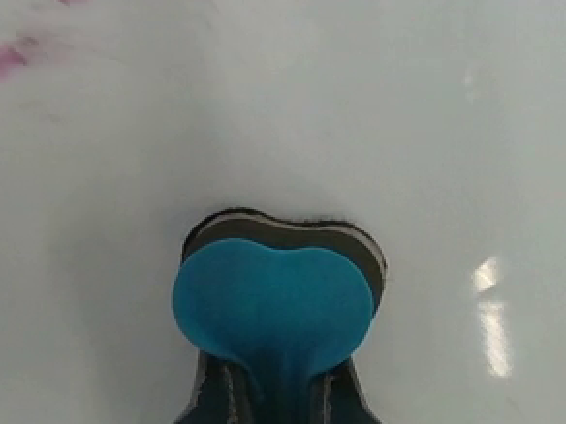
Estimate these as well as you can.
Query: Would the blue eraser at pixel (x=276, y=304) be farther from the viewpoint than the surface at (x=229, y=423)?
Result: yes
Query: what's the real distance the surface at (x=291, y=361) to the blue eraser at pixel (x=276, y=304)
(Unit: cm) Roughly is fine. Use a full sentence.
Result: Taking depth into account, the surface at (x=291, y=361) and the blue eraser at pixel (x=276, y=304) are 1 centimetre apart.
Query: What is the Euclidean distance between the surface at (x=262, y=229) and the surface at (x=283, y=157)? (Unit: cm) Roughly is fine. Use a full sentence.
Result: Going straight from the surface at (x=262, y=229) to the surface at (x=283, y=157) covers 2 centimetres.
Query: The surface at (x=148, y=0) and the surface at (x=229, y=423): distance? (Unit: cm) Roughly is fine. Use a full sentence.
Result: In the real scene, the surface at (x=148, y=0) and the surface at (x=229, y=423) are separated by 8 centimetres, point to point.
Query: The surface at (x=148, y=0) is how far from the camera? (Unit: cm) Roughly is fine. Use a full sentence.
Result: Seen from the camera, the surface at (x=148, y=0) lies at a depth of 14 centimetres.
Query: Could you check which is nearer to the camera, the surface at (x=400, y=306) or the surface at (x=291, y=361)? Use a full sentence.
Result: In the depth comparison of the surface at (x=400, y=306) and the surface at (x=291, y=361), the closer one is the surface at (x=291, y=361).
